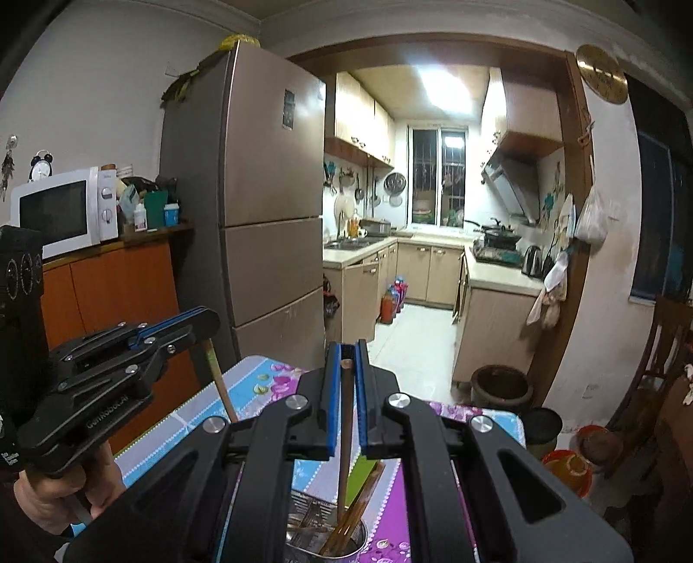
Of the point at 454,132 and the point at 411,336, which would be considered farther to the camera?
the point at 454,132

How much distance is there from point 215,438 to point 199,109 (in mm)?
1109

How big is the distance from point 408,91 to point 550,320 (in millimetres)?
2323

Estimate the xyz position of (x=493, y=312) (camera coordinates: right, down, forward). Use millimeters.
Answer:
(848, 150, 1374)

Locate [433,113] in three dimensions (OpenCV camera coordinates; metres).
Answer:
(1.012, -2.046, 2.547)

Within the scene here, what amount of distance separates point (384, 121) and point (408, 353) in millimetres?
2468

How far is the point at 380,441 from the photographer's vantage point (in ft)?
0.201

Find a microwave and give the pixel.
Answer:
[65, 212]

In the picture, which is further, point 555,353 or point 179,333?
point 555,353

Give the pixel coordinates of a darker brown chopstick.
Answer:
[345, 433]

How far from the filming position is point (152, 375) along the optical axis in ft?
0.295

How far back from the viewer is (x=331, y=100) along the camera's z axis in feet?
5.148

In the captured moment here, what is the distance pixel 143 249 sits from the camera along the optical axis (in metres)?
0.708

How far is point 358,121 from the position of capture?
6.469 feet

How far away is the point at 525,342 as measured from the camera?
133.9 cm

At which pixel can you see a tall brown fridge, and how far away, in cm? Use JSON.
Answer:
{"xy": [269, 195], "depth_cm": 90.0}

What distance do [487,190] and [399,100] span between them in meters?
1.464

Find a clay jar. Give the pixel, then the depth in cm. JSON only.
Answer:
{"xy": [503, 386], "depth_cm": 133.3}

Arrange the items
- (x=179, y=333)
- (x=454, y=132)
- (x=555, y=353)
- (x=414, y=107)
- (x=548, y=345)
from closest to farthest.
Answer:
(x=179, y=333) → (x=555, y=353) → (x=548, y=345) → (x=414, y=107) → (x=454, y=132)

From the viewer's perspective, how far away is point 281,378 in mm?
661

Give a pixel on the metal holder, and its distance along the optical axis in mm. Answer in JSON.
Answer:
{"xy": [303, 511], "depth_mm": 257}

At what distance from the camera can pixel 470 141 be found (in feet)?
8.988

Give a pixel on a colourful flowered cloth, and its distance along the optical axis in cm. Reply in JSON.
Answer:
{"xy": [269, 381], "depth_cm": 64.5}
